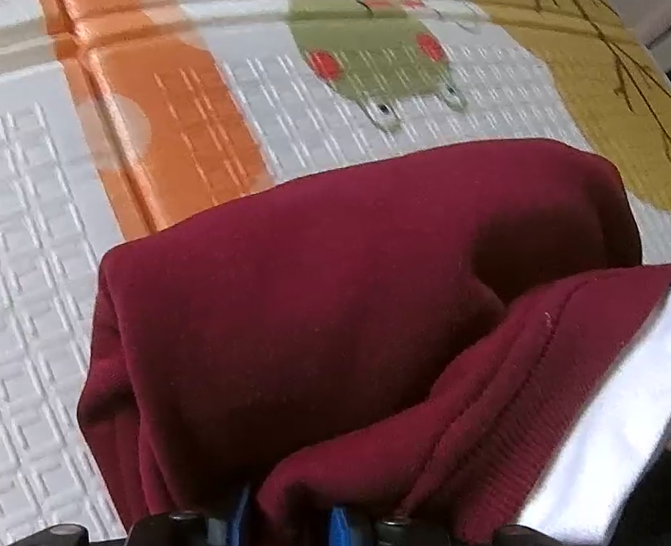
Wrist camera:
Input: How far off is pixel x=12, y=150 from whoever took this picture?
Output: ~18.1 cm
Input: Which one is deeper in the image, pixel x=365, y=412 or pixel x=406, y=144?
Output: Pixel x=406, y=144
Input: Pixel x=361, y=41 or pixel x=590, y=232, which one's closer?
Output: Pixel x=590, y=232
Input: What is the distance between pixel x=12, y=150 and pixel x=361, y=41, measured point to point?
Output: ~19.4 cm
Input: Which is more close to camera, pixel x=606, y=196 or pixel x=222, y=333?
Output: Pixel x=222, y=333
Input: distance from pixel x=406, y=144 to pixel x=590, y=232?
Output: ~12.9 cm
